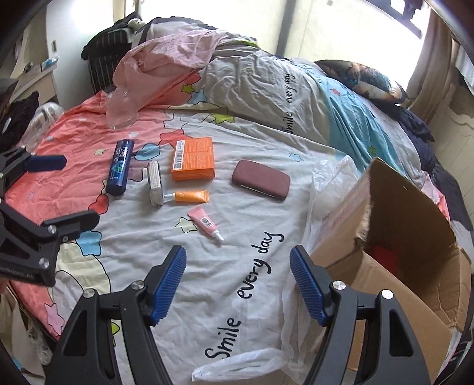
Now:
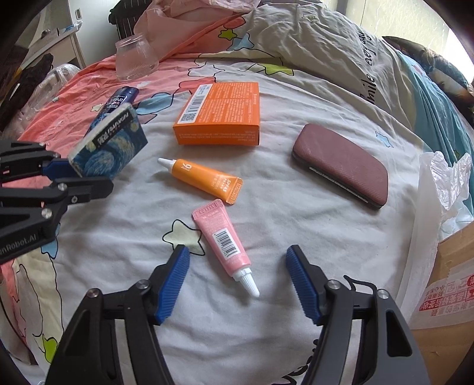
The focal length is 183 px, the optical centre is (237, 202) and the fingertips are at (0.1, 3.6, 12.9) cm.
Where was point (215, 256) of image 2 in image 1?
[202, 229]
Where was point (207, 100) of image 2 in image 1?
[185, 153]
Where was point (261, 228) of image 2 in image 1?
[220, 214]
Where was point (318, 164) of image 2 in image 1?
[245, 182]
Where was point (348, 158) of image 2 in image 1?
[263, 175]
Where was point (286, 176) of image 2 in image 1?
[230, 191]
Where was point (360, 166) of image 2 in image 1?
[270, 179]
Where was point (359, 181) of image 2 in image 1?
[269, 187]
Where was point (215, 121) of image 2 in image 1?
[192, 167]
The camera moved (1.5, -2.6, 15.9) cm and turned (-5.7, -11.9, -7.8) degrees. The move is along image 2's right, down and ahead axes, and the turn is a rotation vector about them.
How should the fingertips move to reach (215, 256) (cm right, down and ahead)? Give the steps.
In image 1: (202, 229)
Lens distortion: small
Corrected for the turn = (202, 229) rotated by (5.7, 11.9, 7.8) degrees = (238, 208)
Disparity in y = 208 - 256 = -48 px
Pixels from centre = 208 - 202 = 6 px
Depth = (focal length * move down - pixels from centre * move ahead) / disparity = (183 * (-2.6) - 6 * 15.9) / (-48) = (-475.8 - 95.4) / (-48) = -571.2 / (-48) = 11.9 cm
Right of the camera = (x - centre x) * depth / focal length = (215 - 237) * 11.9 / 183 = -1.4 cm
Down from the camera = (y - centre y) * depth / focal length = (256 - 202) * 11.9 / 183 = 3.5 cm
From the fingertips = (right, down, depth) - fingertips = (-1.4, 3.5, 11.9) - (0.1, 3.6, 12.9) = (-1.5, -0.1, -1.0) cm
Would the fingertips close on that exact spot? yes
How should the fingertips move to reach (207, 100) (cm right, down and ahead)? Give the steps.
In image 1: (185, 153)
Lens distortion: too large to triangulate
Estimated depth ≈ 16.4 cm
Right of the camera ≈ -3.0 cm
Down from the camera ≈ -10.5 cm
From the fingertips = (right, down, depth) - fingertips = (-3.0, -10.5, 16.4) - (0.1, 3.6, 12.9) = (-3.1, -14.1, 3.5) cm
Would the fingertips close on that exact spot? no
